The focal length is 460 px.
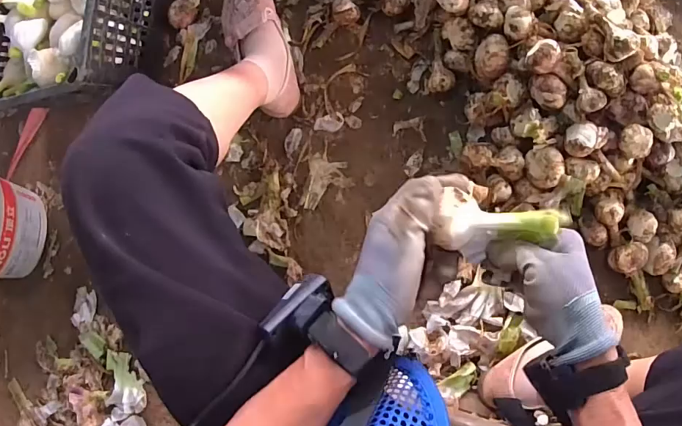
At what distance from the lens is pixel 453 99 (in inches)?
26.83

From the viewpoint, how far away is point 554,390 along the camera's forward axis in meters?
0.321

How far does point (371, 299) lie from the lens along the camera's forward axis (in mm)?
326

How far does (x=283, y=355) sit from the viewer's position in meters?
0.339

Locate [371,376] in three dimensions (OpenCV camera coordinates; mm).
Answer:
(22, 134, 358)

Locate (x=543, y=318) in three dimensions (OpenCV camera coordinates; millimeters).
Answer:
(154, 81, 318)

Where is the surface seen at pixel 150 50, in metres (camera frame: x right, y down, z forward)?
(-0.347, -0.288, 0.720)

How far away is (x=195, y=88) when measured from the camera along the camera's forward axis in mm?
466

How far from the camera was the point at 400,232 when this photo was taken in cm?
33.3

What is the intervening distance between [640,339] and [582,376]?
407mm

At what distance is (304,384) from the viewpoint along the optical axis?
0.316 metres

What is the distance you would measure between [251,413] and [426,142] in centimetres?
48.7

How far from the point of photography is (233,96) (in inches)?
20.33

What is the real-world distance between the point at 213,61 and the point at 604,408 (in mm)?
725

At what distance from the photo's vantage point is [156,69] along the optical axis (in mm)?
737
